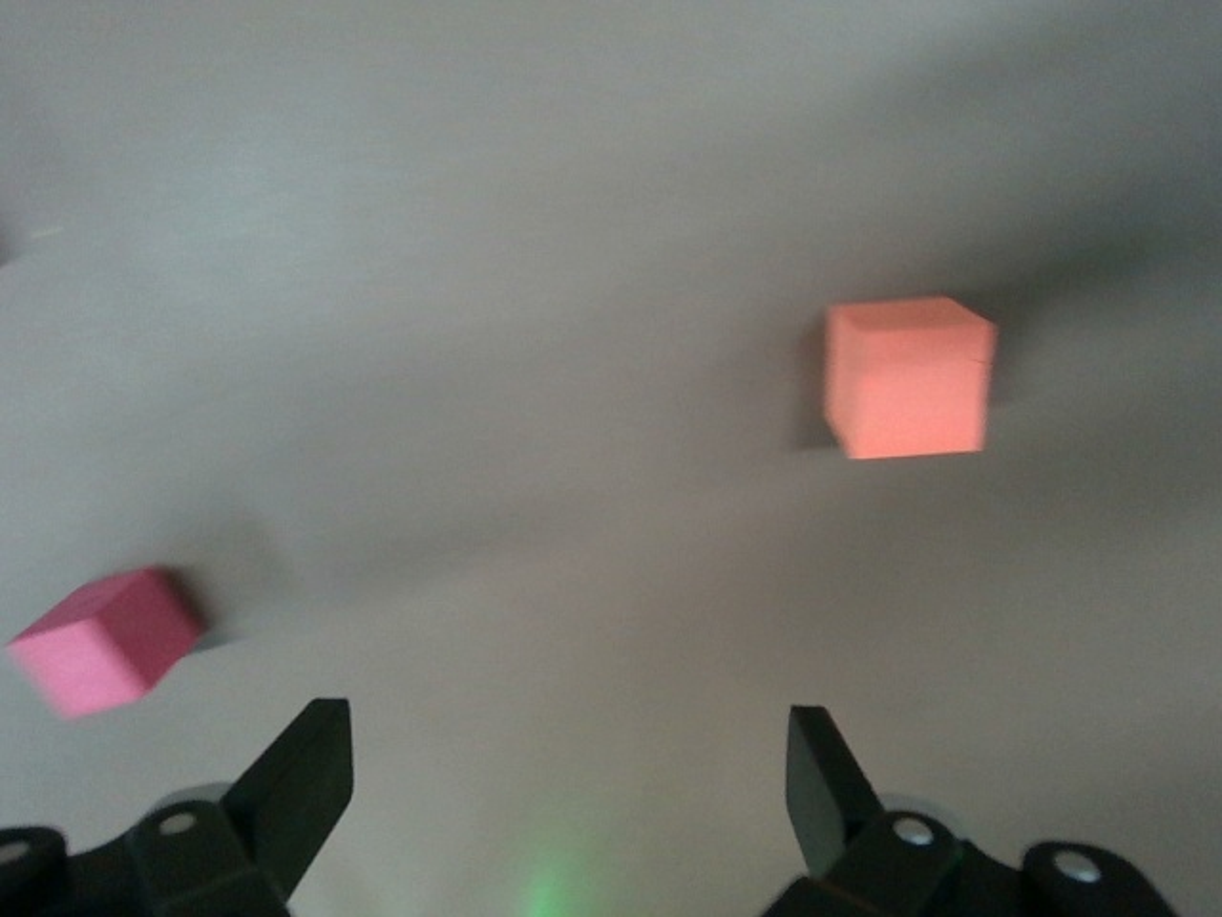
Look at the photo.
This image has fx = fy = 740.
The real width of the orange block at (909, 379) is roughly 8.6 cm.
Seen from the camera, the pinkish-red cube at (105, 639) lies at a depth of 42.5 cm.
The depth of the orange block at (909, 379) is 33.9 cm.
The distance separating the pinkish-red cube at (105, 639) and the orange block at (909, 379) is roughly 46.1 cm.
